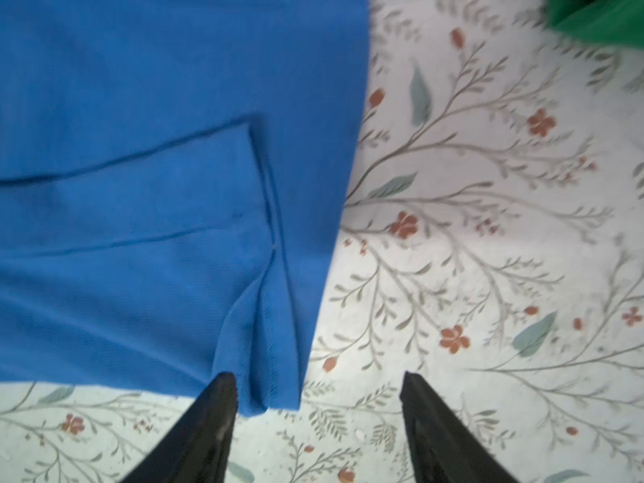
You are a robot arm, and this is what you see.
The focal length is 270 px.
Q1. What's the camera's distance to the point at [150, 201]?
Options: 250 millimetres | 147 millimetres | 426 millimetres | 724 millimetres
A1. 147 millimetres

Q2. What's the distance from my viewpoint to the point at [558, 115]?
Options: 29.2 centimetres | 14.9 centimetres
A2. 14.9 centimetres

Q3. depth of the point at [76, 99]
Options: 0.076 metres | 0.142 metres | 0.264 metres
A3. 0.142 metres

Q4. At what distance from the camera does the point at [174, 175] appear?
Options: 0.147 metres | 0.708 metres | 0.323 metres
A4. 0.147 metres

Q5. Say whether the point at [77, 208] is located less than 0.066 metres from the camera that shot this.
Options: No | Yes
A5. No

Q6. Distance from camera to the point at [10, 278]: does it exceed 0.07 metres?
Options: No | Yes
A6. Yes

